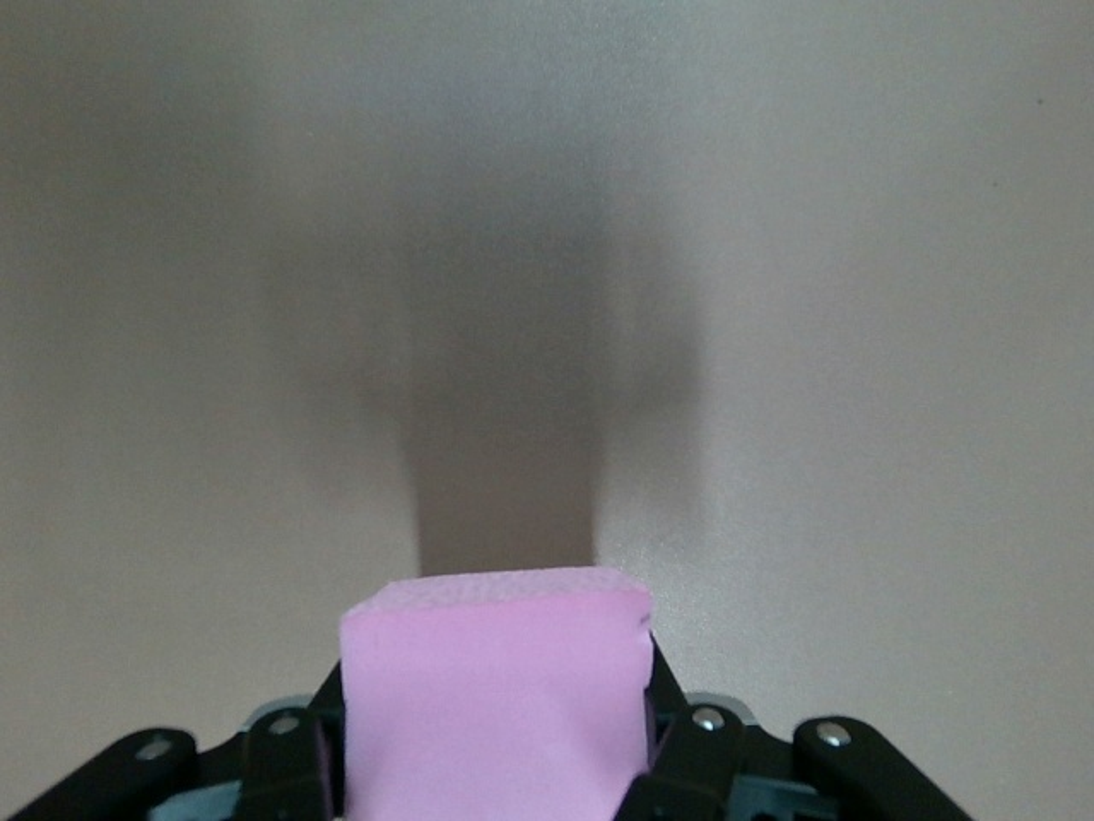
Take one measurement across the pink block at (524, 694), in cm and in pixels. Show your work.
Physical span ≈ 5.4 cm
Edge pixels: (346, 694), (641, 694)
Span in the image = 641 - 346 = 295 px
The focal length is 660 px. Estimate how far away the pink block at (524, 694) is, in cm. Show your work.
Depth = focal length × physical span / span in the image = 660 × 5.4 / 295 = 12.1 cm
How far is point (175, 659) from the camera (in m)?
0.236
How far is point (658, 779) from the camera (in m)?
0.092
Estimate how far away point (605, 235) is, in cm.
22.3
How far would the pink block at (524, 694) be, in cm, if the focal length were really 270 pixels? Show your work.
Depth = focal length × physical span / span in the image = 270 × 5.4 / 295 = 4.9 cm
